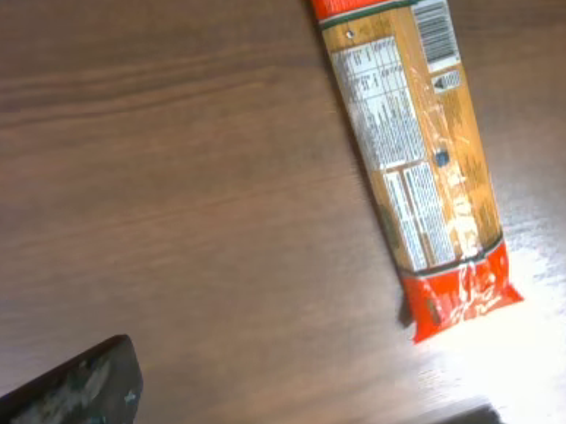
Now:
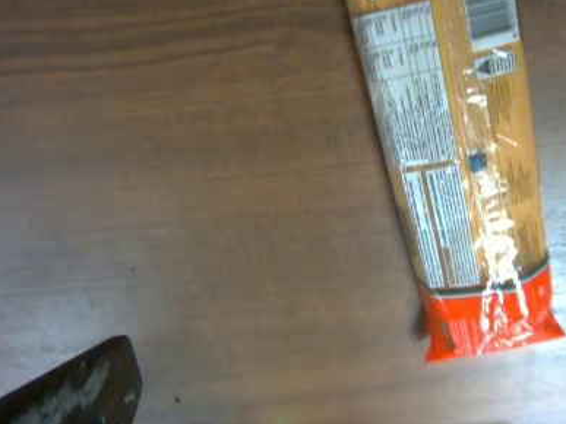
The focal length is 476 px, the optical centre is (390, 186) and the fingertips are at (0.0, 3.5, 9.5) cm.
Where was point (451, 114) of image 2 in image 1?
[418, 122]
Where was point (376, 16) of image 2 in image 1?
[354, 50]
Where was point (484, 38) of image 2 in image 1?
[436, 62]
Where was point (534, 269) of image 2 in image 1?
[494, 243]
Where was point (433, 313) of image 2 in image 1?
[418, 295]
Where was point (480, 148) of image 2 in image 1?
[443, 146]
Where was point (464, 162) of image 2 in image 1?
[432, 159]
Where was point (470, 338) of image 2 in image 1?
[453, 308]
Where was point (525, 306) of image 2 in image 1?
[492, 274]
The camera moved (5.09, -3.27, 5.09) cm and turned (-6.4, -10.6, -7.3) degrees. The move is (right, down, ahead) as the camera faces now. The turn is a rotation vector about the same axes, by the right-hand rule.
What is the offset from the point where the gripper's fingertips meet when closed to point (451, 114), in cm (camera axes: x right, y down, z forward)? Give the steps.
Same point in image 1: (418, 122)
Lens distortion: small
With the camera's turn undone = (418, 122) rotated by (6.4, 10.6, 7.3) degrees = (522, 74)
Shift in x = 522 - 451 = 71 px
Pixels from centre = 522 - 390 = 132 px
Depth = (focal length × move right - pixels from centre × move ahead) / shift = (476 × 5.09 - 132 × 5.09) / 71 = (2422.84 - 671.88) / 71 = 1750.96 / 71 = 24.7 cm
Right of the camera = (x - centre x) × depth / focal length = (451 - 390) × 24.7 / 476 = 3.2 cm
Down from the camera = (y - centre y) × depth / focal length = (114 - 186) × 24.7 / 476 = -3.7 cm
Offset = (right, down, depth) - fingertips = (3.2, -3.7, 24.7) - (0.0, 3.5, 9.5) = (3.2, -7.2, 15.2) cm
Between the fingers? no
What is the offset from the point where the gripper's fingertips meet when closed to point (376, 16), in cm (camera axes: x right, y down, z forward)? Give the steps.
Same point in image 1: (354, 50)
Lens distortion: small
With the camera's turn undone = (354, 50) rotated by (6.4, 10.6, 7.3) degrees = (465, -9)
Shift in x = 465 - 376 = 89 px
Pixels from centre = 465 - 390 = 75 px
Depth = (focal length × move right - pixels from centre × move ahead) / shift = (476 × 5.09 - 75 × 5.09) / 89 = (2422.84 - 381.75) / 89 = 2041.09 / 89 = 22.9 cm
Right of the camera = (x - centre x) × depth / focal length = (376 - 390) × 22.9 / 476 = -0.7 cm
Down from the camera = (y - centre y) × depth / focal length = (16 - 186) × 22.9 / 476 = -8.2 cm
Offset = (right, down, depth) - fingertips = (-0.7, -8.2, 22.9) - (0.0, 3.5, 9.5) = (-0.7, -11.7, 13.4) cm
Between the fingers? no
